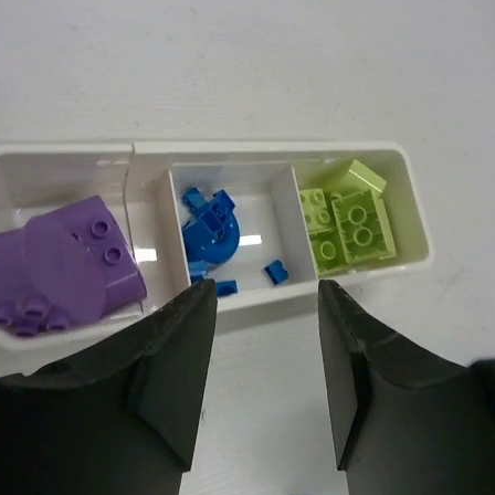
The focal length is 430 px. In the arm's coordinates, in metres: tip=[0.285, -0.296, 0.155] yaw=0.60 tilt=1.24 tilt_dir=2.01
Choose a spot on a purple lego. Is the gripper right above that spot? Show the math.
Purple lego: pixel (52, 274)
Going straight down, the gripper lands at: (179, 332)
Error right in the picture ≈ -0.072 m
Error up in the picture ≈ 0.014 m
Picture right, in the arm's axes = (cos(yaw), sin(yaw)) = (cos(0.60), sin(0.60)) = (0.825, 0.565)
Picture up, in the arm's axes = (-sin(yaw), cos(yaw)) = (-0.565, 0.825)
Move = error right × picture right + error up × picture up = -0.072 × (0.825, 0.565) + 0.014 × (-0.565, 0.825) = (-0.067, -0.029) m
Target = tip + move = (0.285, -0.296) + (-0.067, -0.029) = (0.218, -0.325) m
Length of the move = √((-0.067)² + (-0.029)²) = 0.073 m
Lined up (within 0.02 m)? 0.073 ≥ 0.02, so no
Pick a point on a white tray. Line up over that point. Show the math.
White tray: pixel (140, 179)
Going straight down, the gripper lands at: (179, 332)
Error right in the picture ≈ -0.036 m
Error up in the picture ≈ 0.089 m
Picture right, in the arm's axes = (cos(yaw), sin(yaw)) = (cos(0.60), sin(0.60)) = (0.825, 0.565)
Picture up, in the arm's axes = (-sin(yaw), cos(yaw)) = (-0.565, 0.825)
Move = error right × picture right + error up × picture up = -0.036 × (0.825, 0.565) + 0.089 × (-0.565, 0.825) = (-0.080, 0.053) m
Target = tip + move = (0.285, -0.296) + (-0.080, 0.053) = (0.205, -0.243) m
Length of the move = √((-0.080)² + 0.053²) = 0.096 m
Lined up already (within 0.02 m)? 0.096 ≥ 0.02, so no
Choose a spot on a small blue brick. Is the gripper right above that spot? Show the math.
Small blue brick: pixel (276, 271)
Going straight down, the gripper lands at: (179, 332)
Error right in the picture ≈ 0.065 m
Error up in the picture ≈ 0.045 m
Picture right, in the arm's axes = (cos(yaw), sin(yaw)) = (cos(0.60), sin(0.60)) = (0.825, 0.565)
Picture up, in the arm's axes = (-sin(yaw), cos(yaw)) = (-0.565, 0.825)
Move = error right × picture right + error up × picture up = 0.065 × (0.825, 0.565) + 0.045 × (-0.565, 0.825) = (0.028, 0.074) m
Target = tip + move = (0.285, -0.296) + (0.028, 0.074) = (0.313, -0.222) m
Length of the move = √(0.028² + 0.074²) = 0.079 m
Lined up (within 0.02 m)? 0.079 ≥ 0.02, so no
